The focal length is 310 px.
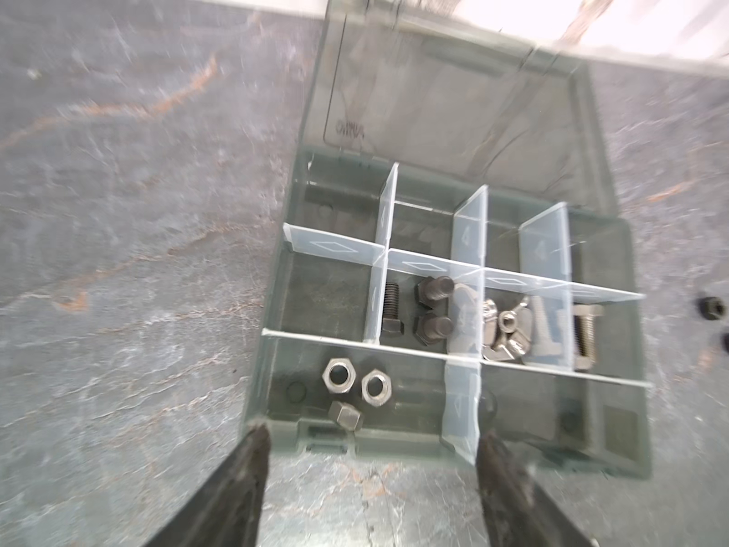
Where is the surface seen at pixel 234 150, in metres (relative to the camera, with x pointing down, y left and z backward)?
(-0.101, 0.114, -0.270)

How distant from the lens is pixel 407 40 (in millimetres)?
325

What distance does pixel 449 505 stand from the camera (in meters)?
0.240

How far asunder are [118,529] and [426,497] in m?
0.212

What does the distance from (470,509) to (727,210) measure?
45.4 cm

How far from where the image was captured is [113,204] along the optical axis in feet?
0.804

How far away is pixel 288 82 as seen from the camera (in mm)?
292

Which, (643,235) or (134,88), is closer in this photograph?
(134,88)

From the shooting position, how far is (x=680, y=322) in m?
0.315

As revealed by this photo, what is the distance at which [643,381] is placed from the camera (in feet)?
0.766

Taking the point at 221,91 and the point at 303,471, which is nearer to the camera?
the point at 303,471

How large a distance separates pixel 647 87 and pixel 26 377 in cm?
68.1

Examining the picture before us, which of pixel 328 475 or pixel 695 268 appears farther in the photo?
pixel 695 268

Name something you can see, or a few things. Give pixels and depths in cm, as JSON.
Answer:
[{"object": "dark grey-green organizer case", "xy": [541, 457], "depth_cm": 22.7}]

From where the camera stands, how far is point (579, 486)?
0.856ft

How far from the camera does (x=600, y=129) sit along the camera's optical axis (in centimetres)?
34.9

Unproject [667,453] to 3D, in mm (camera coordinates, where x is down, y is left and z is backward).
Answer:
(159, -287, -282)

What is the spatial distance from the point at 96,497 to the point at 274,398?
0.122 metres
